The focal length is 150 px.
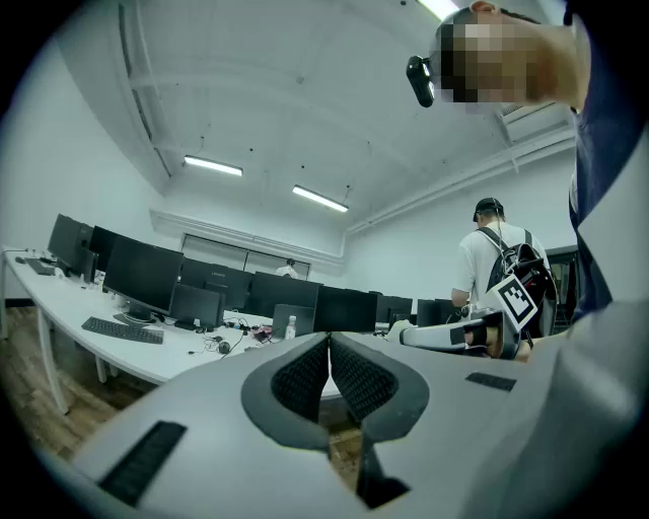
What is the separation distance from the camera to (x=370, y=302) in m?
1.138

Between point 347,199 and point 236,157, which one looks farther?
point 347,199

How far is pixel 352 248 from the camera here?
4240 millimetres

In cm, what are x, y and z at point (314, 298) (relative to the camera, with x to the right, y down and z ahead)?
(-8.9, 33.7, 122.8)

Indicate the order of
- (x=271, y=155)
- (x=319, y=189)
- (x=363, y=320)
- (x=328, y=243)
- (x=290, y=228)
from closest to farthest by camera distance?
(x=363, y=320) → (x=271, y=155) → (x=319, y=189) → (x=290, y=228) → (x=328, y=243)

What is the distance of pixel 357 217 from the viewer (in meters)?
4.137

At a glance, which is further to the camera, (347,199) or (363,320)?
(347,199)

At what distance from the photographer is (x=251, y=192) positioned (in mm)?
3531

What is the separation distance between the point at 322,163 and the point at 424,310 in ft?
9.384

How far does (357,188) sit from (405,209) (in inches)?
43.75

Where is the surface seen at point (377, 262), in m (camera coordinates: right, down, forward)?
(1.134, 0.100, 3.246)

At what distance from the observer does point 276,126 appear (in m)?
1.954

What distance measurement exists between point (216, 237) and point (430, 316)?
168.70 inches

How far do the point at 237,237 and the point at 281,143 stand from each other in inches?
88.26

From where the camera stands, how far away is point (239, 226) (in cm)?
331.2

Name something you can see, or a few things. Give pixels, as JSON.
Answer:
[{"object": "backpack", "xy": [503, 254]}]

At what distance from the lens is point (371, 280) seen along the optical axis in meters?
3.279

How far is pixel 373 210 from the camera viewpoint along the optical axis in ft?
12.276
